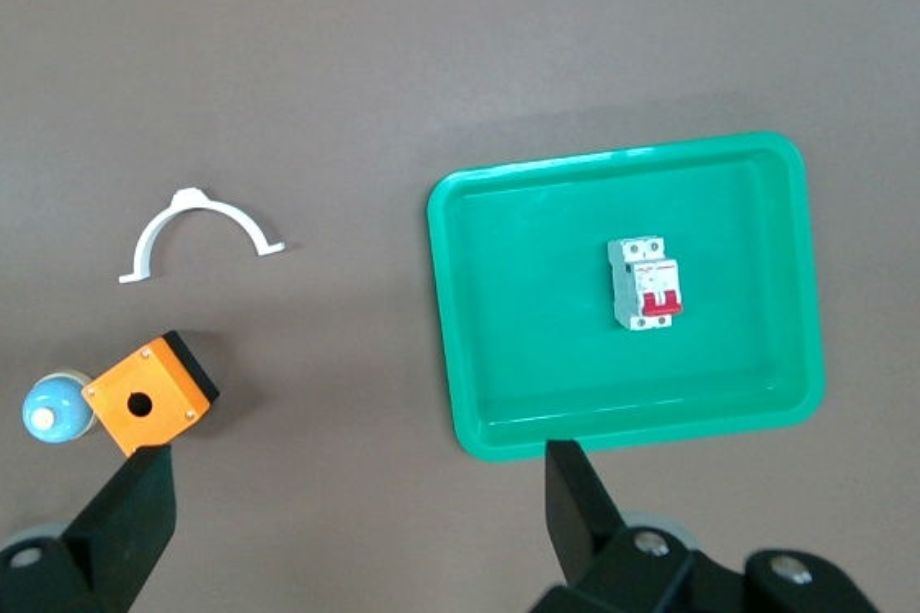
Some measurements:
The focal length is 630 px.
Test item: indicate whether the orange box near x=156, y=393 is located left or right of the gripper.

left

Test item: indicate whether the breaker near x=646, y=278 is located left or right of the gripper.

right

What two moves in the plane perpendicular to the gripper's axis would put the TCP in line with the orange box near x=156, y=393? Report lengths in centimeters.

19.1 left / 12.4 down

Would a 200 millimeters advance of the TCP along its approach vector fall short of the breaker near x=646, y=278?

yes

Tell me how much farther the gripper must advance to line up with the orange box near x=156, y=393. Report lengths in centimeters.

35.5

